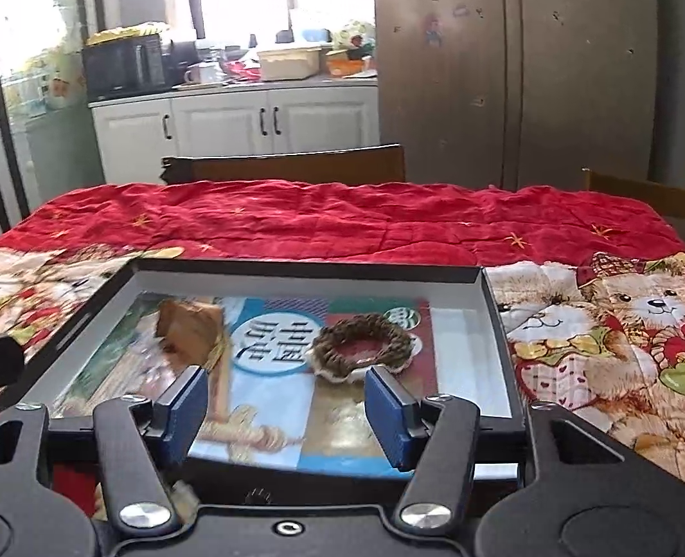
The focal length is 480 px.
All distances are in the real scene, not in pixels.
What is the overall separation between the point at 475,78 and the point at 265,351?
4.082 feet

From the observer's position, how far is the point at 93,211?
643mm

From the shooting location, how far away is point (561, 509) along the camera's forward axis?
0.06 meters

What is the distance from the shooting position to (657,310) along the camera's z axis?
37.7 cm

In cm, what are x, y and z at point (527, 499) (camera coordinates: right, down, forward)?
(2.7, 3.1, 5.9)

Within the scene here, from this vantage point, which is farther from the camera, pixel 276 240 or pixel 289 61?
pixel 289 61

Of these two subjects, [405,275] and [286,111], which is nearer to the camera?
[405,275]

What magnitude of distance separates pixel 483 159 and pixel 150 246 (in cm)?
114.8

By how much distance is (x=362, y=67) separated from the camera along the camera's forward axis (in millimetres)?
1821

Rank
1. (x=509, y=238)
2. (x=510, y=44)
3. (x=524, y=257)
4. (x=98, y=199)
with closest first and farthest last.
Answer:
(x=524, y=257) < (x=509, y=238) < (x=98, y=199) < (x=510, y=44)

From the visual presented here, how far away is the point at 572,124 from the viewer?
1306 millimetres

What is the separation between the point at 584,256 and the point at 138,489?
502 mm

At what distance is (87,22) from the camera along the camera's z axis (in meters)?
1.95

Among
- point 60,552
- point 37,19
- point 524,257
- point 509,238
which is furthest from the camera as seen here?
point 37,19

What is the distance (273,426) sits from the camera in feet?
0.94

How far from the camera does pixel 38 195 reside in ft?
6.16

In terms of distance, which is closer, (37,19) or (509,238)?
(509,238)

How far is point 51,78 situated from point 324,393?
227.0cm

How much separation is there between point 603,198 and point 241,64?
1800 mm

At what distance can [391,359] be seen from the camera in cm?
31.8

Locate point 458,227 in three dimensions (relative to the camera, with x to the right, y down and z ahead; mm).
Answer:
(136, -59, 547)

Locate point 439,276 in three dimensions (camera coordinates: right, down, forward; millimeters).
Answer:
(81, -2, 397)

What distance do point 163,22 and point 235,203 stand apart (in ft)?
6.56
